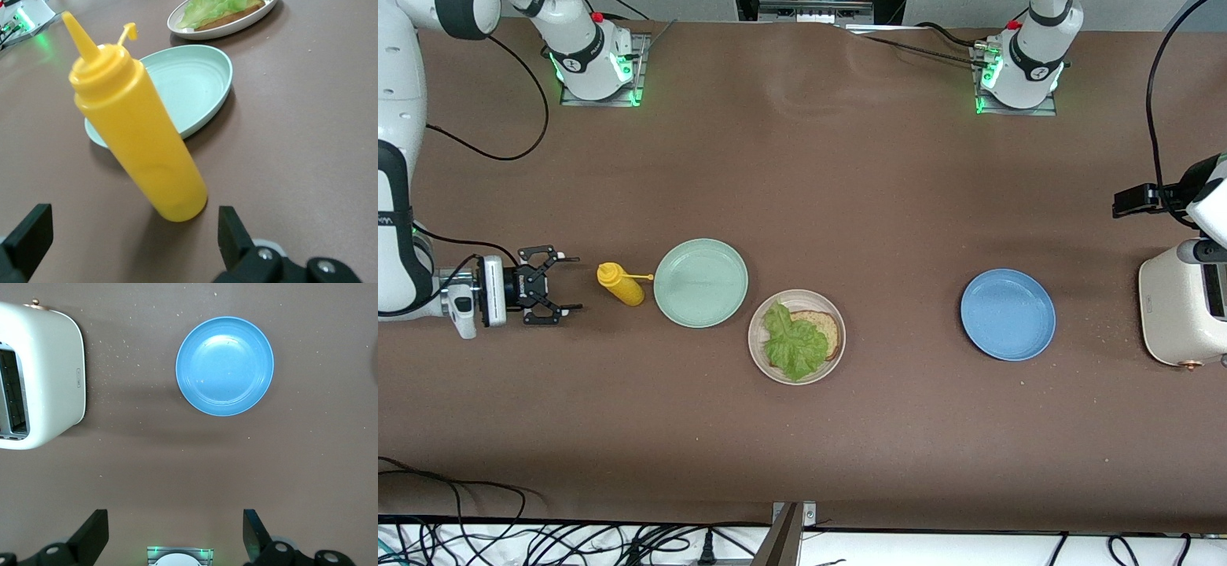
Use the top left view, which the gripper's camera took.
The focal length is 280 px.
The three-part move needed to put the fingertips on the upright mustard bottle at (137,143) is 0 cm left, 4 cm up and 1 cm forward.
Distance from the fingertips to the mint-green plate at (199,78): 24 cm.
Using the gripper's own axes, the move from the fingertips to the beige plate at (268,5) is 18 cm right, 18 cm up and 27 cm forward.
